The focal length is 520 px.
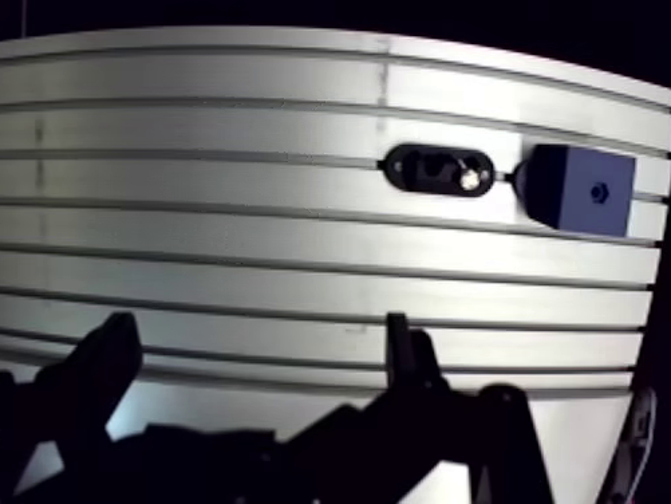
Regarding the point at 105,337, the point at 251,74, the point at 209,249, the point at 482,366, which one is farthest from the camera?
the point at 482,366

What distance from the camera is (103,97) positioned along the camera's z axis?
17.68 inches

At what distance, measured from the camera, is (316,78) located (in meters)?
0.451

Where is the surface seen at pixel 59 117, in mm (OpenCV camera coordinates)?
(-279, -137, 452)

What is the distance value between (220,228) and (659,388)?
5.995 feet

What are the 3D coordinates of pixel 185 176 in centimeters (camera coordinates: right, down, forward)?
(-14.2, -7.2, 46.8)

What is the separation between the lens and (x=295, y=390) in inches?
19.94

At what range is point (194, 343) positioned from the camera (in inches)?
19.78

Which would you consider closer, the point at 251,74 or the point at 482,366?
the point at 251,74

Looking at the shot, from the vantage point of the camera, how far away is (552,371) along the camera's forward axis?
20.48 inches

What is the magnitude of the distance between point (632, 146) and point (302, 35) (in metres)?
0.357

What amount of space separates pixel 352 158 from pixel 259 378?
23.9 centimetres

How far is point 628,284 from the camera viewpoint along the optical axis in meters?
0.502

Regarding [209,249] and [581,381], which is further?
[581,381]

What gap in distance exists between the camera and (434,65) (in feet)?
1.494

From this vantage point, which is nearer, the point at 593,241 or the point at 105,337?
the point at 105,337

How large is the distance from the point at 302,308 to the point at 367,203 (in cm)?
12.0

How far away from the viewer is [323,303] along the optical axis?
1.628ft

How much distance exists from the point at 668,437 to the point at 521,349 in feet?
5.747

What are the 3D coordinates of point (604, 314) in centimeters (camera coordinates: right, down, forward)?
(29.5, 6.7, 50.5)

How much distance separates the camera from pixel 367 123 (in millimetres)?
461

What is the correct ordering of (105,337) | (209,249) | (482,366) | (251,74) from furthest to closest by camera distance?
(482,366)
(209,249)
(251,74)
(105,337)

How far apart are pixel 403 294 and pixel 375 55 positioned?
0.751 ft
